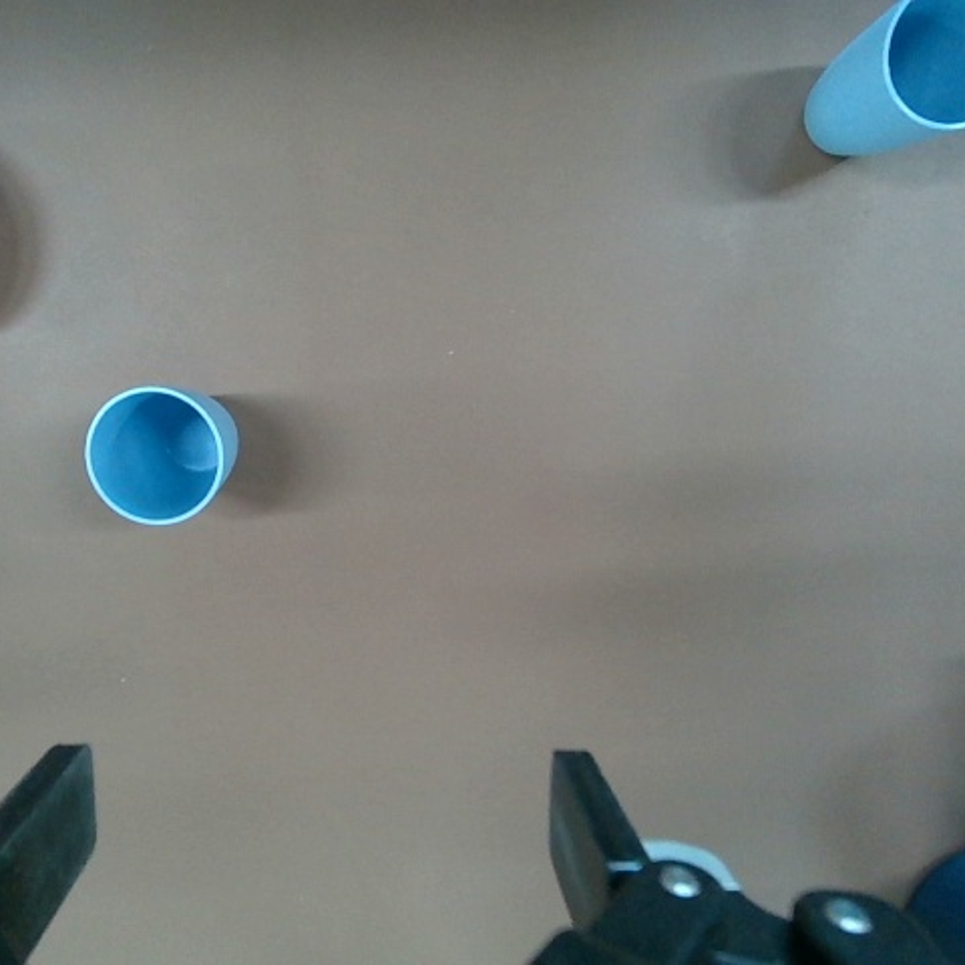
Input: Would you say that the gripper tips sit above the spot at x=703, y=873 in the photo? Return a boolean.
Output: True.
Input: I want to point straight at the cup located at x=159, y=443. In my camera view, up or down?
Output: Up.
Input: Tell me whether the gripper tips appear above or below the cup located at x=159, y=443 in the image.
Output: Below.
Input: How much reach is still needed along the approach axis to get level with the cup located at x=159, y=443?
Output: 0.374 meters.
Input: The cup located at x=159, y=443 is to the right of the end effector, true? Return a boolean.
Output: False
